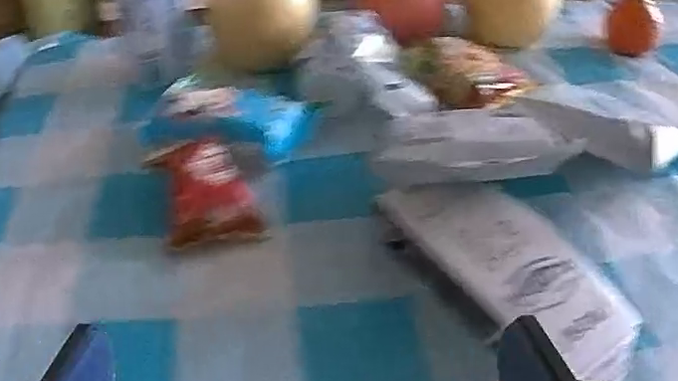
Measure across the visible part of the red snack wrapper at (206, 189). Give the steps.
Real size: about 5.6 cm
Edges: (195, 141), (219, 240)
Apparent size = sqrt((219 - 195)^2 + (240 - 141)^2) = 102 px
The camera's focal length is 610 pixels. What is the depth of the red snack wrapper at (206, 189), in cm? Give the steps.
Depth = focal length * real size / apparent size = 610 * 5.6 / 102 = 33.5 cm
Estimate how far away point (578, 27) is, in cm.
49.5
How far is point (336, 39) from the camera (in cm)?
40.6
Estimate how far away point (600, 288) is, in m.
0.238
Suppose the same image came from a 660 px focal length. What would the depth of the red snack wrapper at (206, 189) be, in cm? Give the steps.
Depth = focal length * real size / apparent size = 660 * 5.6 / 102 = 36.2 cm
